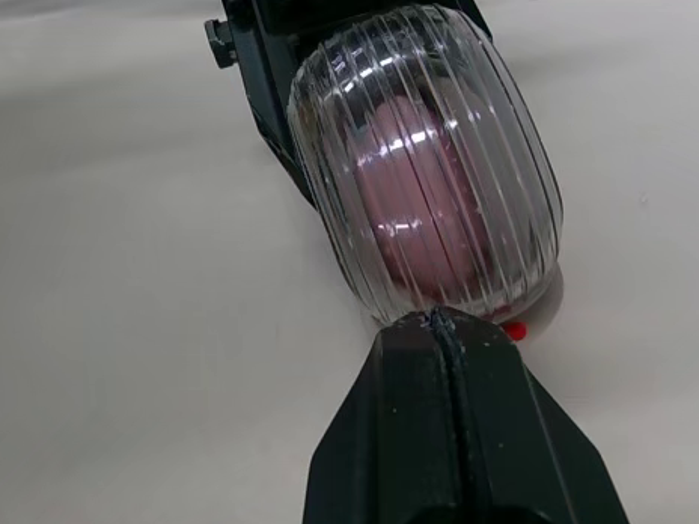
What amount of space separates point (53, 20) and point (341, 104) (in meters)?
0.23

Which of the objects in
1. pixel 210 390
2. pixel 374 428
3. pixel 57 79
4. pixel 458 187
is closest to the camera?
pixel 374 428

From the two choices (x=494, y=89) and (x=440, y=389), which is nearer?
(x=440, y=389)

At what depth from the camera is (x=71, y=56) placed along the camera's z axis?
0.931ft

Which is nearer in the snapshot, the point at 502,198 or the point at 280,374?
the point at 502,198

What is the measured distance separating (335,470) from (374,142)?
0.266 feet

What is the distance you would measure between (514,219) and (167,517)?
0.14 meters

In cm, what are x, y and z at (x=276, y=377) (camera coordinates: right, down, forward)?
(-2.4, 3.8, 19.5)

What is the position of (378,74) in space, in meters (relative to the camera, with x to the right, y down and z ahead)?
(0.007, -0.041, 0.130)

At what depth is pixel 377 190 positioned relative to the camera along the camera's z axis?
12.7 cm

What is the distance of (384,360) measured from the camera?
0.07 m

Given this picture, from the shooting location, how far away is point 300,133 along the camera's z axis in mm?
141

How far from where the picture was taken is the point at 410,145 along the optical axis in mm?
126

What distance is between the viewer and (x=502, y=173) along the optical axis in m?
0.12

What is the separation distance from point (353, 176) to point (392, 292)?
0.03 meters

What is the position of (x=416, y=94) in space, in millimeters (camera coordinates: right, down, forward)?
(14, -36, 127)

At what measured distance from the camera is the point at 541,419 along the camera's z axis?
0.07 meters

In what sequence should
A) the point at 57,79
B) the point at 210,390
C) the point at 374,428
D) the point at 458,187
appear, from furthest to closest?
the point at 57,79 → the point at 210,390 → the point at 458,187 → the point at 374,428

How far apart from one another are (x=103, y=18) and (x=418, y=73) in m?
0.23

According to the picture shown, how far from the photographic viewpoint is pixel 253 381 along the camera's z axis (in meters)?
0.20

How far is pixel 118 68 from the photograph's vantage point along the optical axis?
0.906 ft

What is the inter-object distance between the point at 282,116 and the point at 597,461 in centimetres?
12.1

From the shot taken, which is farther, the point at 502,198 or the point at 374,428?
the point at 502,198
